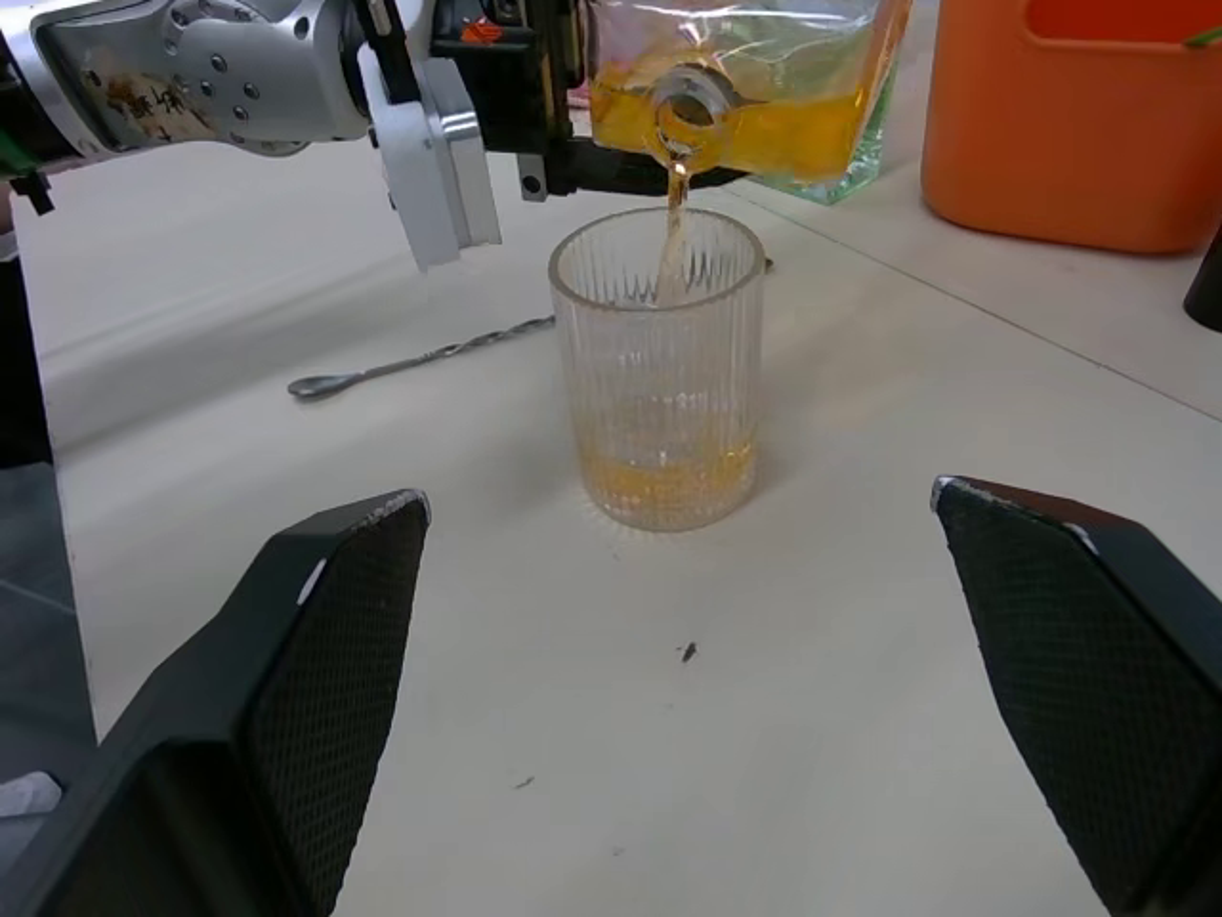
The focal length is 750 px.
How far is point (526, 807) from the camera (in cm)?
20.5
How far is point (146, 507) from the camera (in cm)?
30.5
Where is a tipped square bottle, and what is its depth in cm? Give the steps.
Position in the image: (749, 86)
Edges: (590, 95), (879, 95)
Apparent size = 879 - 590 = 289 px
Actual size ≈ 9.0 cm
Depth = focal length · actual size / apparent size = 750 · 9.0 / 289 = 23.4 cm
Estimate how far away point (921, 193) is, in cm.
43.4
